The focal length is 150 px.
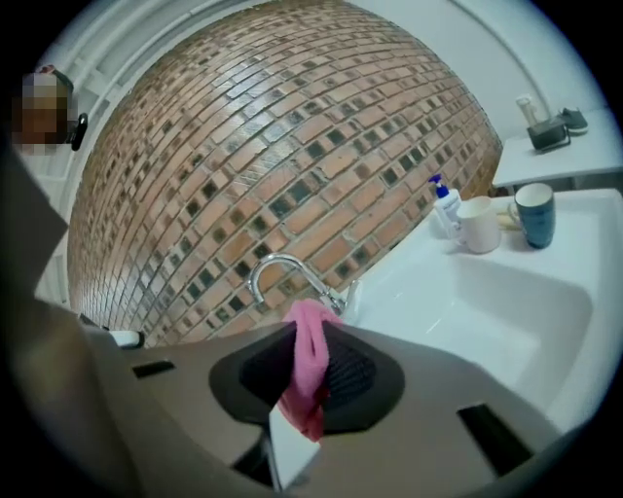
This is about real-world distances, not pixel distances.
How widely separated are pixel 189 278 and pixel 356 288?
497mm

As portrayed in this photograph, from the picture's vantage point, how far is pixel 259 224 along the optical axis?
382mm

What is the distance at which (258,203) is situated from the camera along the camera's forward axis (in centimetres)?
37.5

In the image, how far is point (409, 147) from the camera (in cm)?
37.0

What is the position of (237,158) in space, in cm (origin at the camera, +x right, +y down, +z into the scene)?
(-20.8, -25.0, 35.4)

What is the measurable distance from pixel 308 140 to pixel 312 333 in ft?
1.45

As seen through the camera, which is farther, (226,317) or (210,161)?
(226,317)

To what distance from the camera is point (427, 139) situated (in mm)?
367

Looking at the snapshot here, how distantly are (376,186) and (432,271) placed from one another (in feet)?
0.90

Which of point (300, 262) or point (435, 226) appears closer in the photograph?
point (300, 262)

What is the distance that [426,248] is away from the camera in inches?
13.90

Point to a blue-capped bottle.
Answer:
(447, 206)

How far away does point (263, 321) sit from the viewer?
1.384 ft

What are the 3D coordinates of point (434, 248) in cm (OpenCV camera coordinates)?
(34.1, 0.6, 33.5)

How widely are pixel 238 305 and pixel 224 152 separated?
464mm

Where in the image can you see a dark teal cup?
(535, 215)

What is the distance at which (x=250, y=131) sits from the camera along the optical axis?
34.4 centimetres

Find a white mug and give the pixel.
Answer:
(480, 225)

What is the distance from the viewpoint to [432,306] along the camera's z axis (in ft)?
0.79
